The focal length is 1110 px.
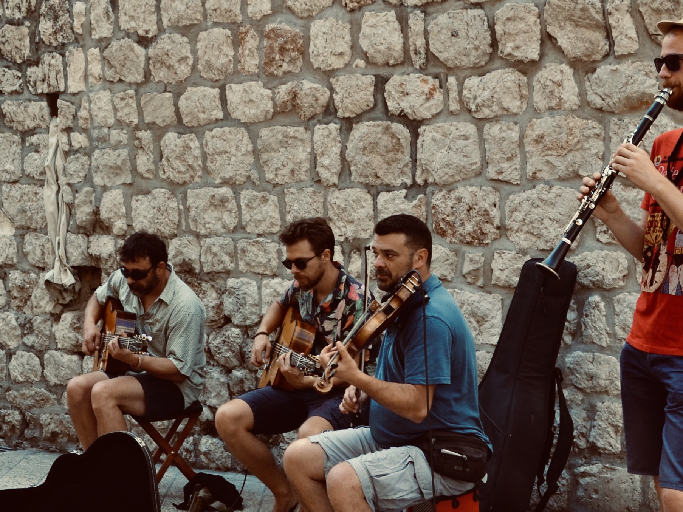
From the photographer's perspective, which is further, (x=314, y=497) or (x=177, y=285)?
(x=177, y=285)

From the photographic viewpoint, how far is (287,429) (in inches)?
181

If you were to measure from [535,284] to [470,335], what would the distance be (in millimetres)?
1136

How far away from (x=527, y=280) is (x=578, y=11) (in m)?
1.11

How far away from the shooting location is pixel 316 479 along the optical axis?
3590mm

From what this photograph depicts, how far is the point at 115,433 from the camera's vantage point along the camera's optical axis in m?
3.94

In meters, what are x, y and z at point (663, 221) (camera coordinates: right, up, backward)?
(0.88, 0.09, -3.06)

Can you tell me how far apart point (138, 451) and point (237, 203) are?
1887mm

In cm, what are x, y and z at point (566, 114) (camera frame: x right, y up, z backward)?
(92, 58, -462)

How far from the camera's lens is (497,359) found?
15.0 ft

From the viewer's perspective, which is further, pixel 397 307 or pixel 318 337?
pixel 318 337

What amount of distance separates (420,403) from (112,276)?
2256mm

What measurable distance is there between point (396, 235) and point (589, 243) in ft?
4.50

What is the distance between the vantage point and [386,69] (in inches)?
198

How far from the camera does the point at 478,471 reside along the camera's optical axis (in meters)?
3.37

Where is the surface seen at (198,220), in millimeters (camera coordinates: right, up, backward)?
(-719, 178, -5587)

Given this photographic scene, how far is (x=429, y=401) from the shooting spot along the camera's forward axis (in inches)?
134

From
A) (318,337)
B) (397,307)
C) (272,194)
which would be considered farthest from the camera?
(272,194)

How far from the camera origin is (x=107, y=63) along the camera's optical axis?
230 inches

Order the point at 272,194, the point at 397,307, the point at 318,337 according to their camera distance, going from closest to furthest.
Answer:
the point at 397,307 → the point at 318,337 → the point at 272,194

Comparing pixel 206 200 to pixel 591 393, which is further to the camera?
pixel 206 200

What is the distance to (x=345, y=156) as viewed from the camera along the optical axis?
16.9 feet

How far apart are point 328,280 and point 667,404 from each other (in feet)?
5.99
